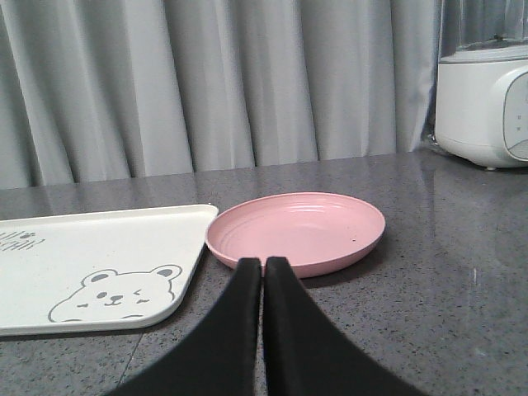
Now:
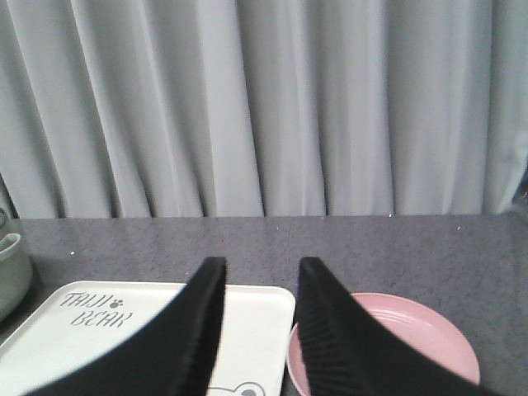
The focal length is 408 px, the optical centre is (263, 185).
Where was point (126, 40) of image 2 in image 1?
out of view
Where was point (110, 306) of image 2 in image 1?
[21, 237]
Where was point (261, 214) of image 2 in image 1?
[190, 171]
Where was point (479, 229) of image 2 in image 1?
[394, 162]
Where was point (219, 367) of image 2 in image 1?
[133, 260]
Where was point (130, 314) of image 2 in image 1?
[43, 240]
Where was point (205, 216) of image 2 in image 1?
[133, 177]
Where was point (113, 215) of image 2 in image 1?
[32, 185]
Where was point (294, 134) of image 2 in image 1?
[217, 85]
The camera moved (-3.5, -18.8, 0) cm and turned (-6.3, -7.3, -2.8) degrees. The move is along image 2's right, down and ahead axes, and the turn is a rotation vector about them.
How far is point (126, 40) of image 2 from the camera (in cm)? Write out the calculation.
Match in image 1: out of view, so can't triangulate
Depth by eye ≈ 76.3 cm
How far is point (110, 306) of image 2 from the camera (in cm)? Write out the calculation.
Match in image 1: (21, 237)
Lens distortion: small
Without the rotation = (21, 237) rotated by (6.3, 7.3, 2.8) degrees = (87, 180)
Disparity in y = 180 − 306 = -126 px
Pixels from centre = 180 − 185 = -5 px
Depth = (focal length × move down − pixels from centre × move ahead) ÷ disparity = (408 × (-18.8) − (-5) × 0) ÷ (-126) = (-7670.4 − 0) ÷ (-126) = -7670.4 ÷ (-126) = 60.9 cm
